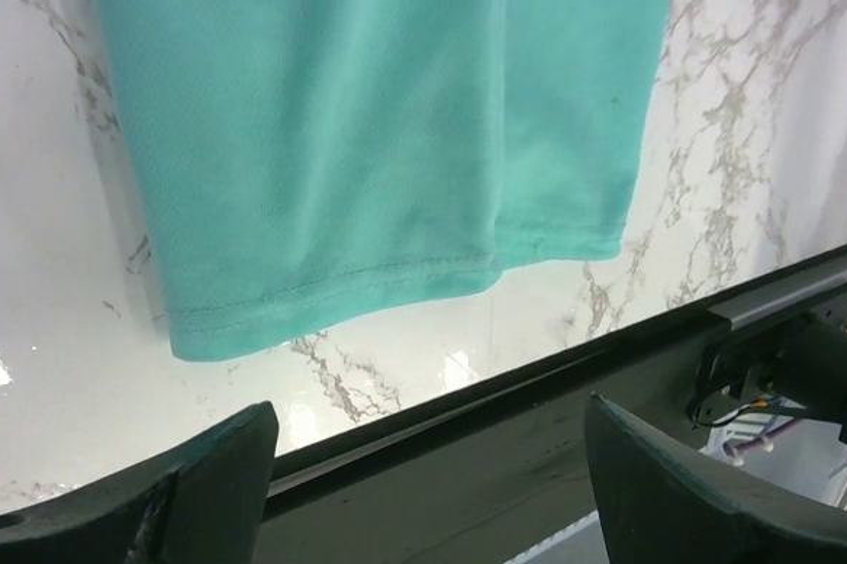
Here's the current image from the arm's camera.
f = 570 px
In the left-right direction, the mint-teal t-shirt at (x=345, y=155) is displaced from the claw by 27 millimeters to the left.
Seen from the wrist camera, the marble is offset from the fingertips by 194 millimeters to the right.
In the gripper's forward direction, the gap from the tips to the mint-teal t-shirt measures 90 millimeters.
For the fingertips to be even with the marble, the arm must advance 211 millimeters.
